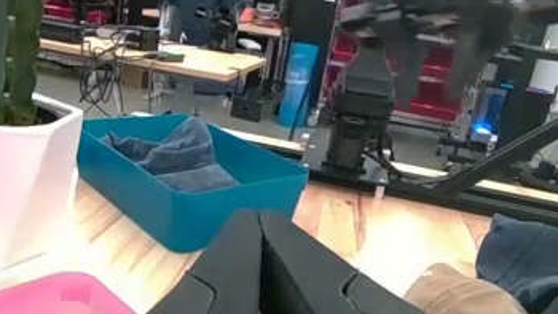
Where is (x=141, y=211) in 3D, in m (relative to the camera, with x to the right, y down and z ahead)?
(-0.144, 0.056, 0.524)

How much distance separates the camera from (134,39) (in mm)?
2353

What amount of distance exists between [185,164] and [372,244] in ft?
0.772

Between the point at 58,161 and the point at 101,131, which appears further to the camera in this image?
the point at 101,131

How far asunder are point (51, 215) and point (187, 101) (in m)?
3.012

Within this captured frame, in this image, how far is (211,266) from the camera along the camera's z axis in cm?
7.7

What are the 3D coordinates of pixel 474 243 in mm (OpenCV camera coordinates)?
(237, 106, 674)

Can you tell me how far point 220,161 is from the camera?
0.699 meters

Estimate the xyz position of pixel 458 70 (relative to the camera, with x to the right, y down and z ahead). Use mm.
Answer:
(143, -70, 437)

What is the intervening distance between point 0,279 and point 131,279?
4.42 inches

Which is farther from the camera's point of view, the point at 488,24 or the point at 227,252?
the point at 488,24

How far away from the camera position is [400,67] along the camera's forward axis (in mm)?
476

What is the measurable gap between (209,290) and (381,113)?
699 millimetres

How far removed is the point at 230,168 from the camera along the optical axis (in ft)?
2.256

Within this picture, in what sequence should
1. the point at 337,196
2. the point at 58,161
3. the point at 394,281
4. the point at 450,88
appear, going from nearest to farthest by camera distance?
the point at 58,161
the point at 450,88
the point at 394,281
the point at 337,196

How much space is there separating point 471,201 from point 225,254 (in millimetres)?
755

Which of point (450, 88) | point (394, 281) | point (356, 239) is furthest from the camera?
point (356, 239)

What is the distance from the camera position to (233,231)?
0.093 m

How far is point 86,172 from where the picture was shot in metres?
0.617

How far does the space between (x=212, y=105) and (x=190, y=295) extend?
3517 mm

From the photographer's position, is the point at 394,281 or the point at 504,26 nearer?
the point at 504,26

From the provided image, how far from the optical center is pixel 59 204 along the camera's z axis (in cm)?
41.2

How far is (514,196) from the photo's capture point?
0.826 m
